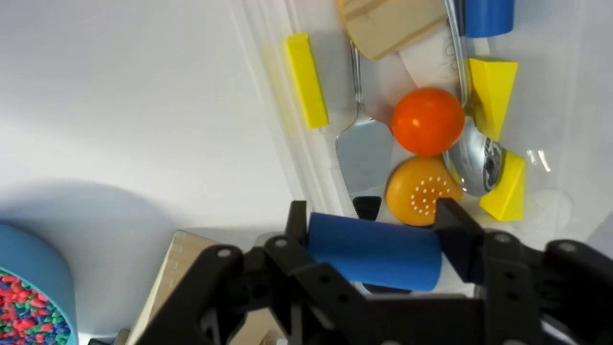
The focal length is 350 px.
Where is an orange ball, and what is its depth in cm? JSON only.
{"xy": [428, 121], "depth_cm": 26.6}
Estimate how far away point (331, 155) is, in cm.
30.6
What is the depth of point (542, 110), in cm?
31.4
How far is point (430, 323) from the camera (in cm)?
8.7
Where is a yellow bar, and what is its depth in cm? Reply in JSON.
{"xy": [307, 81], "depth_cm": 25.5}
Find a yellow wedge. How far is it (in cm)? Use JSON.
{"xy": [493, 91], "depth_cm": 26.3}
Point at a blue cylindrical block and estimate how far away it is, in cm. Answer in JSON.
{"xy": [373, 251], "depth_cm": 15.0}
